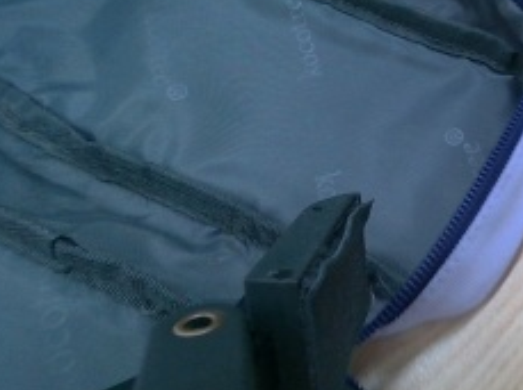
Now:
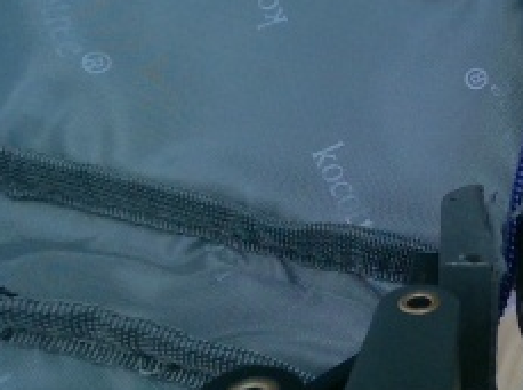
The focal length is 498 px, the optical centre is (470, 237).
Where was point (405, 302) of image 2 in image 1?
on the gripper
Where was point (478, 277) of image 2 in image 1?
on the gripper
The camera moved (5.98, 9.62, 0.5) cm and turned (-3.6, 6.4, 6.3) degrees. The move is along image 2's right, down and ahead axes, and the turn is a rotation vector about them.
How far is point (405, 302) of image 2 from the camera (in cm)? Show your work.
Same point in image 1: it moves with the camera, so can't triangulate
Depth ~ 7.6 cm
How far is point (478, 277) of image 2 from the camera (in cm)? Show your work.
Same point in image 1: it moves with the camera, so can't triangulate
Depth ~ 8.1 cm
